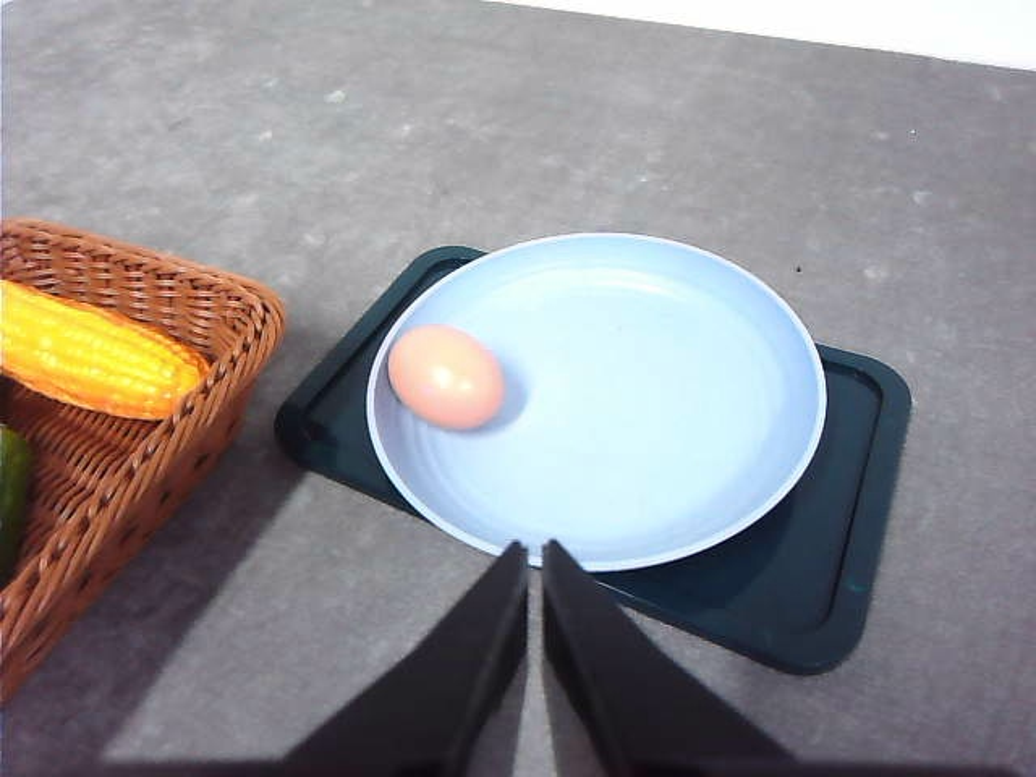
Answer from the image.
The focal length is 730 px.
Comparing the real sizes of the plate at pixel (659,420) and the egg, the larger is the plate.
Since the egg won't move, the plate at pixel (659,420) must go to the left in the image to meet it.
